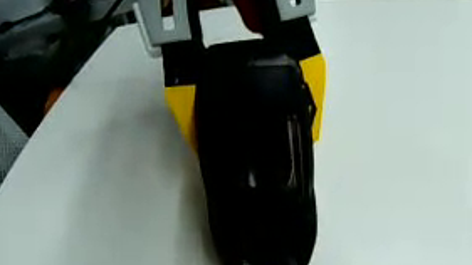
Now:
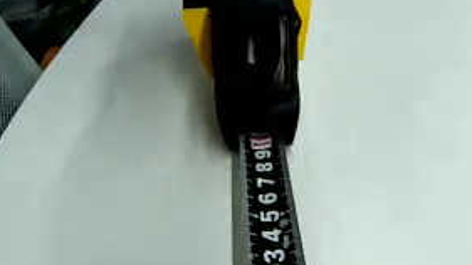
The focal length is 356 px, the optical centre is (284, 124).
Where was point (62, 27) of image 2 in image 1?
[70, 65]
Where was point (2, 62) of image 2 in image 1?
out of view
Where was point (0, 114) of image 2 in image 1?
out of view
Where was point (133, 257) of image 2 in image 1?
out of view
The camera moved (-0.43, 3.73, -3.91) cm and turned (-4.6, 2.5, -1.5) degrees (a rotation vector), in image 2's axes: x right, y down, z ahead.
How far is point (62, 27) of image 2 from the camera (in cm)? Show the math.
Match in image 1: (70, 65)
Lens distortion: too large to triangulate
Depth by eye ~ 126.2 cm
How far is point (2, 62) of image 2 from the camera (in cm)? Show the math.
Match in image 1: out of view, so can't triangulate
Depth by eye ~ 25.7 cm
